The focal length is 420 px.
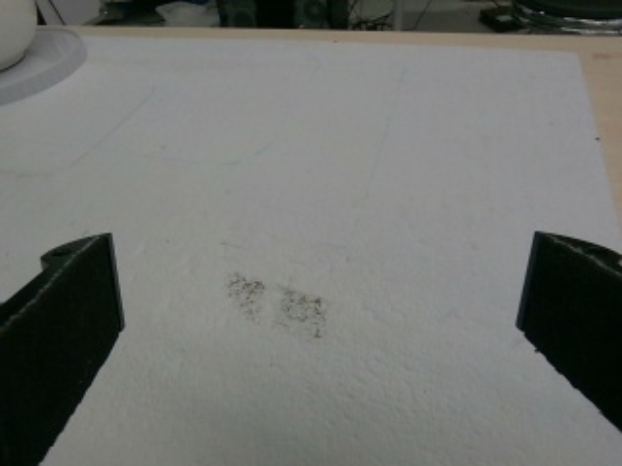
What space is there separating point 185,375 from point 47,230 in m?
0.139

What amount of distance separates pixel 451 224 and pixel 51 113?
0.329 metres

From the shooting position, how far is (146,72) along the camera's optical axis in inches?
15.08

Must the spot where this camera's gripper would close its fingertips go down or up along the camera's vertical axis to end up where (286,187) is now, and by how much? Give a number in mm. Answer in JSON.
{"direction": "up", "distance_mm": 34}

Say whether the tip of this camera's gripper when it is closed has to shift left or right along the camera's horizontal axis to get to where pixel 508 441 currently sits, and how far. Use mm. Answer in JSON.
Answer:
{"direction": "right", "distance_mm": 69}

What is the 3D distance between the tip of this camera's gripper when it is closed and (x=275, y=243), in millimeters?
112

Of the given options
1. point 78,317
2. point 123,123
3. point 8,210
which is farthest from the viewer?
point 123,123

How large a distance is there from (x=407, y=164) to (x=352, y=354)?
0.135 m

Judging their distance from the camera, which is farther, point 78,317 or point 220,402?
point 220,402

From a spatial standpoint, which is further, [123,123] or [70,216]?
[123,123]

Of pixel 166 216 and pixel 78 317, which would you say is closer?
pixel 78 317

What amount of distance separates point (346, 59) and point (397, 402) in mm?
301

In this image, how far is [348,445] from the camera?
0.152m

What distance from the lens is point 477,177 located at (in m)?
0.255

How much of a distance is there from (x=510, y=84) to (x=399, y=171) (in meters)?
0.138

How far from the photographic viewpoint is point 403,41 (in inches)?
15.93

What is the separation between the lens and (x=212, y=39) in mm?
427

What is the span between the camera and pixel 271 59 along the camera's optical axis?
37.9 cm

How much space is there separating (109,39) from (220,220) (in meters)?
0.352

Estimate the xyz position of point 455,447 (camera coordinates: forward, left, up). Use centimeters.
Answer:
(15.1, -5.0, -7.5)

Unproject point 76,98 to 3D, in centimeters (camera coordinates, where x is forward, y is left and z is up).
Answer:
(35.8, 20.9, 12.1)

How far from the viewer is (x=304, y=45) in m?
0.394

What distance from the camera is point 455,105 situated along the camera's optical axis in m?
0.312

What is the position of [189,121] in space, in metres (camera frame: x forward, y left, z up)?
(0.316, 0.093, 0.086)

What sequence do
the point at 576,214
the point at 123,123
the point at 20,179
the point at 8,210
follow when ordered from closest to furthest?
the point at 576,214
the point at 8,210
the point at 20,179
the point at 123,123

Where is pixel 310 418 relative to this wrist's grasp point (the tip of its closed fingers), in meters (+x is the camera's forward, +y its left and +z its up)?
(0.047, -0.001, -0.064)

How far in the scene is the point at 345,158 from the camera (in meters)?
0.274
